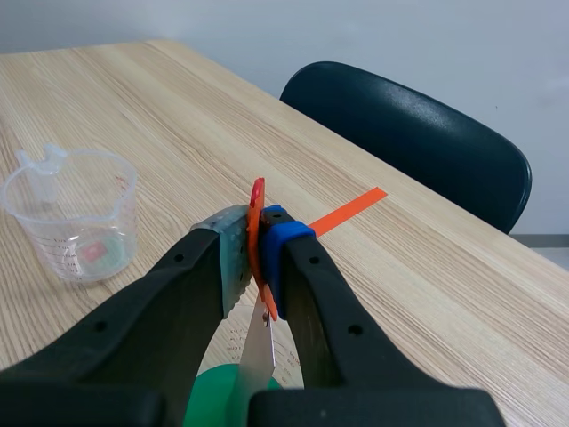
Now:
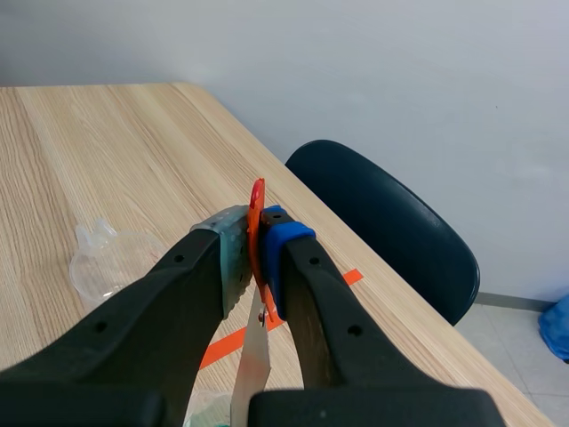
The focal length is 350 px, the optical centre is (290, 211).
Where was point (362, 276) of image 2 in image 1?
[386, 194]
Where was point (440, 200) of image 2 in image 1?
hidden
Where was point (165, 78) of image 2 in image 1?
[137, 38]
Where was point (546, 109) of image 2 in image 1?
out of view
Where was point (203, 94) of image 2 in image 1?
[180, 47]
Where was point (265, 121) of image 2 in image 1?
[254, 71]
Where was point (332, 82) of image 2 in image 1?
[320, 11]
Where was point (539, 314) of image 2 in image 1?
out of view
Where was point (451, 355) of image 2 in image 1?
[511, 264]
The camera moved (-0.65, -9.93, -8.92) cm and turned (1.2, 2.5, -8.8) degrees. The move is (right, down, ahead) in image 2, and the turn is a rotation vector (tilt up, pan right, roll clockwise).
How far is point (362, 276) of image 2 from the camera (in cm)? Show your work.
Match in image 1: (386, 194)
Lens distortion: small
With the camera's turn undone = (386, 194) rotated by (-1.2, -2.5, 8.8) degrees = (371, 215)
Parallax in y = 215 - 276 = -61 px
Pixels from centre = 215 - 211 = 4 px
Depth = (focal length * move down - pixels from centre * move ahead) / parallax = (350 * (-9.93) - 4 * (-8.92)) / (-61) = (-3475.5 - (-35.68)) / (-61) = -3439.82 / (-61) = 56.4 cm
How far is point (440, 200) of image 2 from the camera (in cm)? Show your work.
Match in image 1: hidden, so can't triangulate
Depth by eye: about 120.5 cm
